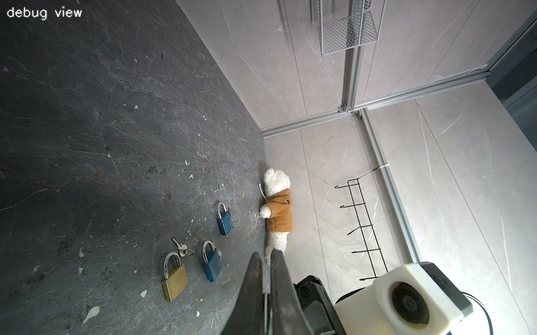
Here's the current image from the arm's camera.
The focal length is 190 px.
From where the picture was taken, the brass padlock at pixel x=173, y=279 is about 24.9 centimetres away.
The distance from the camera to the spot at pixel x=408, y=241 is 63.4 centimetres.
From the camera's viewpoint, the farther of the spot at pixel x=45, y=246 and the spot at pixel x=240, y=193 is the spot at pixel x=240, y=193.
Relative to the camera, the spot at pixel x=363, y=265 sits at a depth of 67.0 centimetres.
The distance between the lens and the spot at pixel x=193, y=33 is 44.7 centimetres.
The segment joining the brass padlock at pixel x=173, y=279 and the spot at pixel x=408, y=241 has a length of 71.9 centimetres.
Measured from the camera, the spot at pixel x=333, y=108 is 87.0 centimetres away.
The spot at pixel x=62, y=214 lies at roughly 16.3 centimetres from the camera.
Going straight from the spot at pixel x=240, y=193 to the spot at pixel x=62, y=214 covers 38.2 centimetres.
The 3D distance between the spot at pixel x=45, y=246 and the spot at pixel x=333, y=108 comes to 91.1 centimetres.
